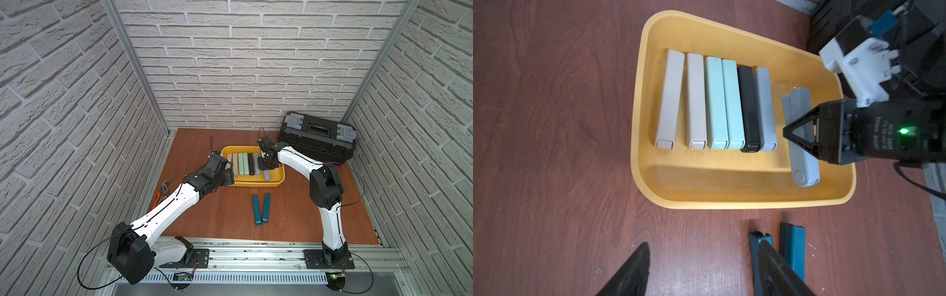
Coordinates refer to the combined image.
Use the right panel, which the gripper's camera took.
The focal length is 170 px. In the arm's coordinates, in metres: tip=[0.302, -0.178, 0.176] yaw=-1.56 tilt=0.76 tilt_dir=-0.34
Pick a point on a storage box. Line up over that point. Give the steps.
Storage box: at (728, 203)
Going straight down, the gripper lands at: (673, 211)
Offset right in the picture: about 0.057 m
Offset up in the picture: about 0.013 m
Picture right, in the arm's axes = (cos(yaw), sin(yaw)) = (cos(-1.56), sin(-1.56)) = (0.011, -1.000)
Picture up, in the arm's axes = (-sin(yaw), cos(yaw)) = (1.000, 0.011)
Move = offset right * picture right + offset up * picture up = 0.057 * (0.011, -1.000) + 0.013 * (1.000, 0.011) = (0.014, -0.057) m
New position = tip + move = (0.302, -0.178) + (0.014, -0.057) = (0.316, -0.235) m
Length of the move = sqrt(0.014^2 + (-0.057)^2) = 0.059 m
Lined up before moving (within 0.02 m)? 0.059 >= 0.02, so no
